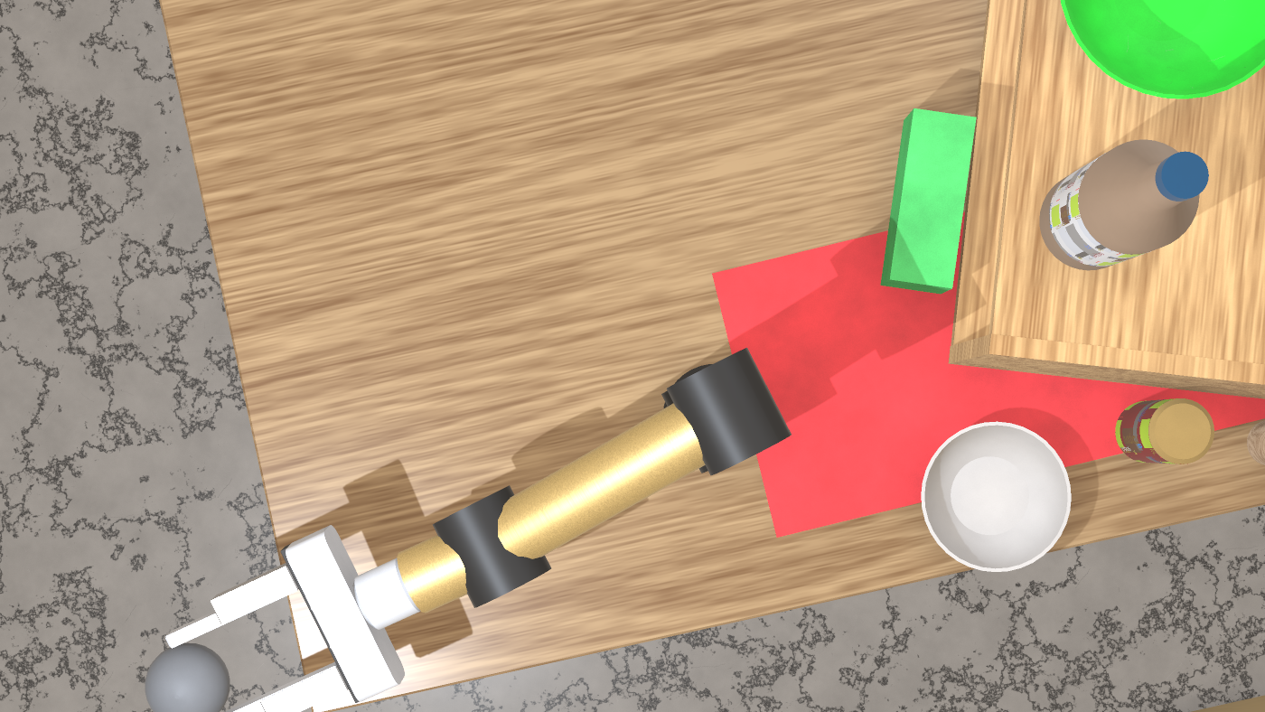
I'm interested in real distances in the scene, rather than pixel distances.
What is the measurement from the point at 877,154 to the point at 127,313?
1255 millimetres

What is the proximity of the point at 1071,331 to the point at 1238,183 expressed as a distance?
0.172 metres

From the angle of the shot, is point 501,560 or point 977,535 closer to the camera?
point 501,560

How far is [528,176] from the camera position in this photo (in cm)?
195.1

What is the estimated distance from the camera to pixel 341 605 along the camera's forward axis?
5.748 feet

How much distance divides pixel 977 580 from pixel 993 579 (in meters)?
0.021

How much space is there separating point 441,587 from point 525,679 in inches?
44.28

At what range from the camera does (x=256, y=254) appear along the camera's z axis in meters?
1.948

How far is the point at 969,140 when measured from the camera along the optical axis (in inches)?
73.96

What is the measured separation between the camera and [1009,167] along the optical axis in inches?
67.91

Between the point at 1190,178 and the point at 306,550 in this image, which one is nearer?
the point at 1190,178

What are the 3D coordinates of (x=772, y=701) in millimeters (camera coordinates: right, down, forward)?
(177, 437, 2843)

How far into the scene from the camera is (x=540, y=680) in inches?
111.97

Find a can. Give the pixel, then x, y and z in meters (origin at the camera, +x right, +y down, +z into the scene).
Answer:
(1165, 431), at (0.428, 0.061, 1.807)

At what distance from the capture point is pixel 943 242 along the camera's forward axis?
1.875 meters

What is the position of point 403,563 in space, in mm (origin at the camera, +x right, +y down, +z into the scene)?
(-178, 161, 1749)

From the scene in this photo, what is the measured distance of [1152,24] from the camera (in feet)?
5.659

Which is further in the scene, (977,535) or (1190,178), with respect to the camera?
(977,535)

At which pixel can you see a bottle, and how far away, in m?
(1122, 204), 1.505 m
